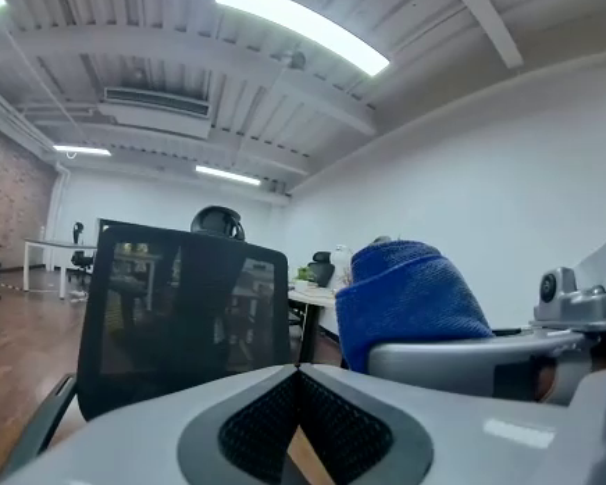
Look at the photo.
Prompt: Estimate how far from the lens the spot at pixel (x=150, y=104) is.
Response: Its depth is about 2.05 meters.

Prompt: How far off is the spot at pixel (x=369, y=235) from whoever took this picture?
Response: 2.48 meters, roughly.

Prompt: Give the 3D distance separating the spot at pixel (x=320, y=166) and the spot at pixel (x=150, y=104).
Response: roughly 2.71 meters

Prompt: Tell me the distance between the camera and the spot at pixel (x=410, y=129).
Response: Looks like 2.10 meters.

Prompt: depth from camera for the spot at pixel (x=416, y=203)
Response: The camera is 1.97 meters from the spot at pixel (x=416, y=203).

